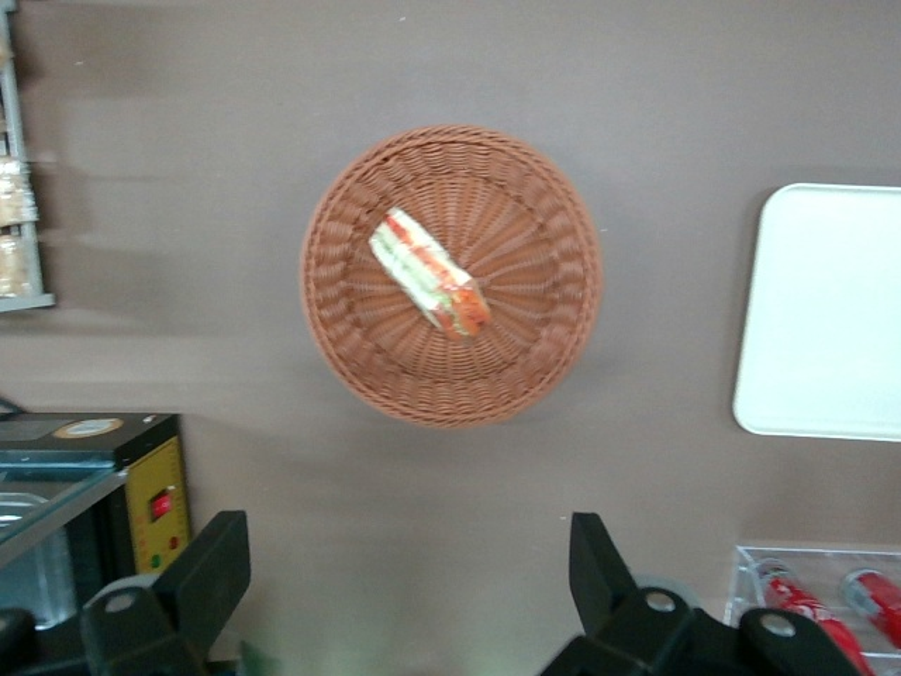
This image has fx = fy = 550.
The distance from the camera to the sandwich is 488 mm.
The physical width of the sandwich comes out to 50 mm.
